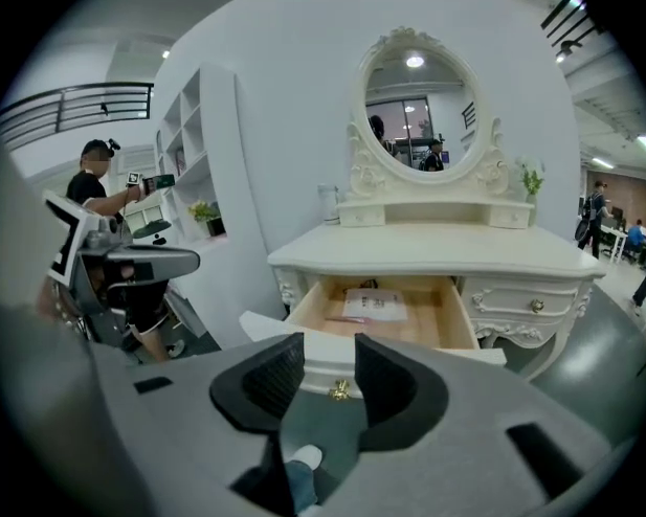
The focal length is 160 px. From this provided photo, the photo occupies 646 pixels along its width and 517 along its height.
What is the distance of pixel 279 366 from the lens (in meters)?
0.074

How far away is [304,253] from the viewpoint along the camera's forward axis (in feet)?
1.343

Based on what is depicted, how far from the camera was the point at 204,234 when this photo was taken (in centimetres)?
111.2

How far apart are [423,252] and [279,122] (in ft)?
2.966

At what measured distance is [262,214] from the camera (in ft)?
3.126

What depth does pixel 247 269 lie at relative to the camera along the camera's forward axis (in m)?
0.933

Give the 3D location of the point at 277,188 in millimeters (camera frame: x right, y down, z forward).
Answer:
(-258, -395, 834)

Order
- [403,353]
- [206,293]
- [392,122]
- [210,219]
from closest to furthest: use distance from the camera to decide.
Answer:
[403,353] → [392,122] → [206,293] → [210,219]

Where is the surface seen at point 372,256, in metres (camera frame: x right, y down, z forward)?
(0.104, -0.003, 0.323)

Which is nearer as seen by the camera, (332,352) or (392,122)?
(332,352)

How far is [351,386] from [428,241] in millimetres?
364

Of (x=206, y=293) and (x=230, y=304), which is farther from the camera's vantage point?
(x=230, y=304)

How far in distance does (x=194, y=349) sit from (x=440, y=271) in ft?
5.383

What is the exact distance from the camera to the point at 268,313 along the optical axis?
3.625ft

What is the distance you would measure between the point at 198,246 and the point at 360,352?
1091mm

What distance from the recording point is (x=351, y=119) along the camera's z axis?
52.6 cm

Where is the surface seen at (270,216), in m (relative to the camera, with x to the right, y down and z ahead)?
(-0.326, -0.262, 0.934)

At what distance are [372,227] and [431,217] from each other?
0.246 m

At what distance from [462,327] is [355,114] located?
2.491 ft

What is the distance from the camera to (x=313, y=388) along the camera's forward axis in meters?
0.197

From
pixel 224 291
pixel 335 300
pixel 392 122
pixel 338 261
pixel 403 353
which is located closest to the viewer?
pixel 403 353

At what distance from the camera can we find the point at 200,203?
81.4 centimetres

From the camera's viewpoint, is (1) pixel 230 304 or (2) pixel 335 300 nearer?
(2) pixel 335 300
